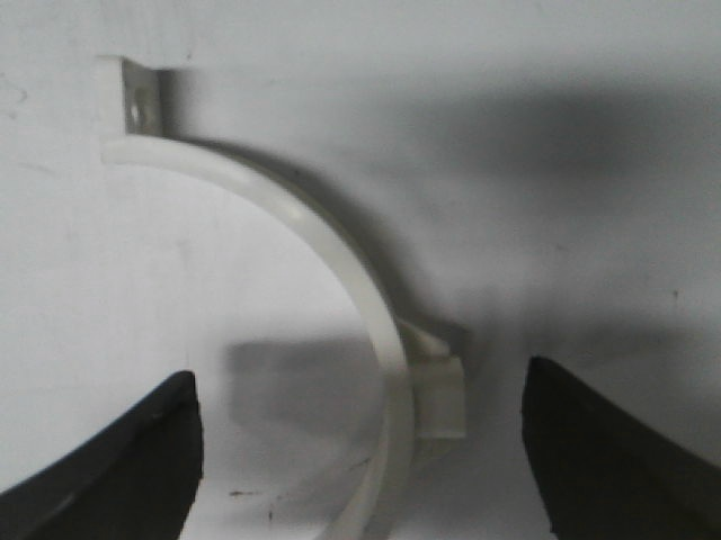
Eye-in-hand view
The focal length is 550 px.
What's the camera's distance to the surface at (641, 474), in centimetres? Round it.
7 cm

Quick one: depth of the surface at (462, 316), in centimetres? Round it.
14 cm

For this image, determine the depth of the surface at (177, 375). [centimetres] Round it.
11 cm

The surface at (623, 243) — depth, in centimetres? Round it.
14 cm

Estimate the distance between the camera and the surface at (101, 165). [centimetres] Round it.
14 cm

Estimate the distance between the camera and the surface at (403, 187). [centimetres] Round it.
14 cm

What's the z-distance of the surface at (247, 461) from the camera, in centimetres? Round it.
15 cm

How far do you reckon the surface at (403, 187) is from the surface at (177, 375), in centimetres? Round it.
7 cm

